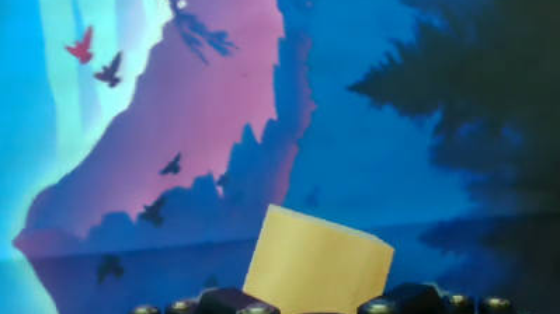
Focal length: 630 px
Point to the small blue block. I don't see a small blue block.
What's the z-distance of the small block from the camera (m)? The small block sits about 0.282 meters away.
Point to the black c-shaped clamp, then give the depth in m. I can't spot any black c-shaped clamp.
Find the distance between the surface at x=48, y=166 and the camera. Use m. Depth: 0.340 meters.
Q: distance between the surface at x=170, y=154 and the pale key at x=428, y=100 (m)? I can't spot any pale key.
